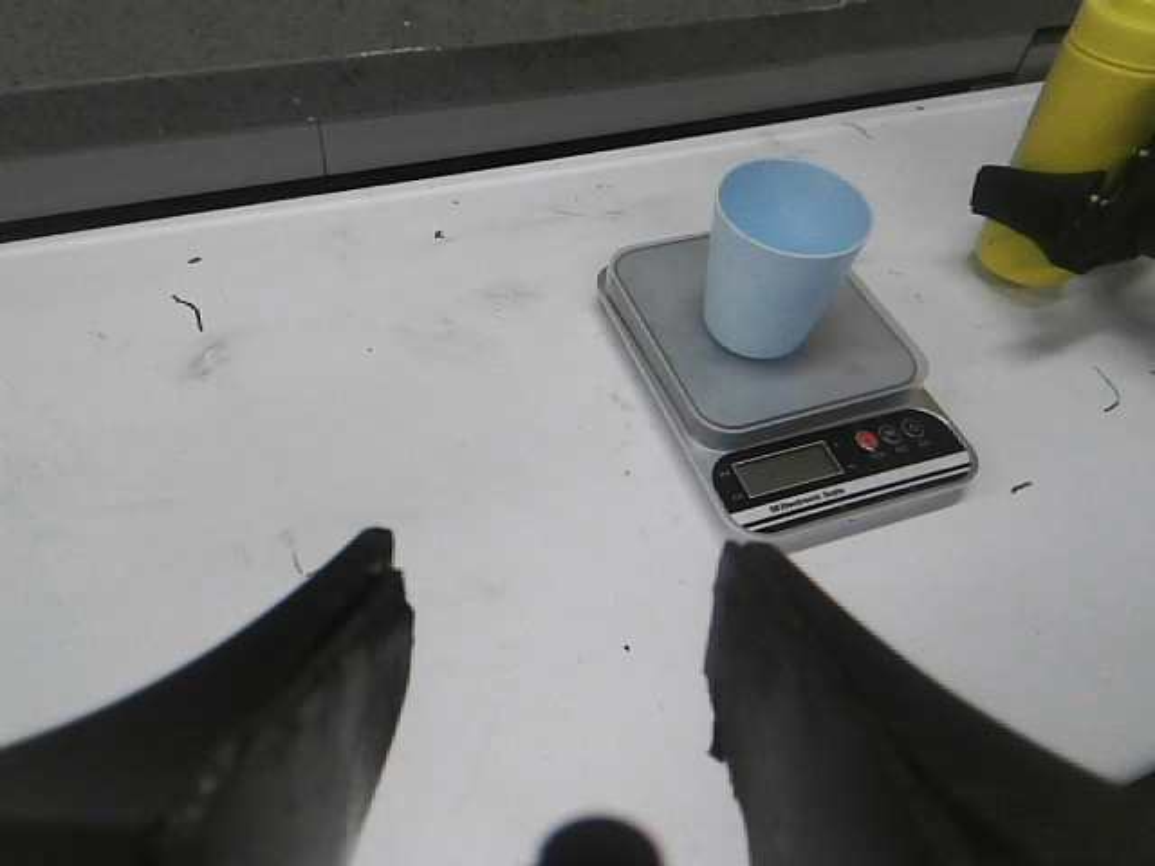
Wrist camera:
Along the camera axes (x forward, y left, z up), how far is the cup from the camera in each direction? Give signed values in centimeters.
(40.3, -9.2, 6.1)

